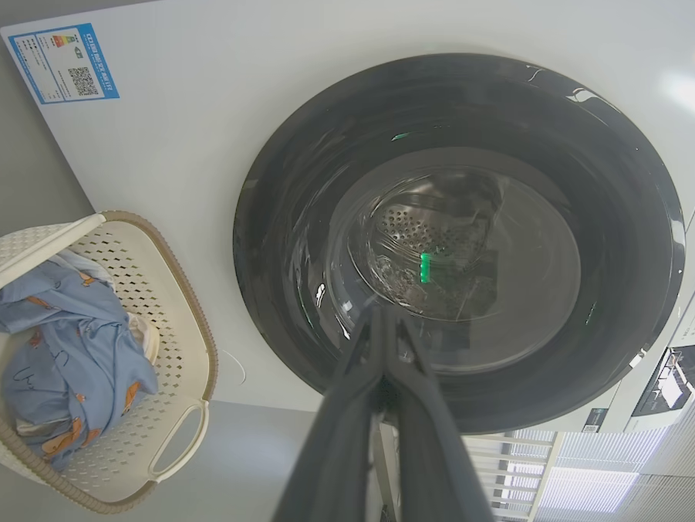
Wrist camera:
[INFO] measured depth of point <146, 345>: 486 millimeters
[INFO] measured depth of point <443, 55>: 284 millimeters
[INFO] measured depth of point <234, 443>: 869 millimeters
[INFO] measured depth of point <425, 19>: 287 millimeters
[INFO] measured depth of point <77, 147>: 431 millimeters
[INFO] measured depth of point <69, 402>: 398 millimeters
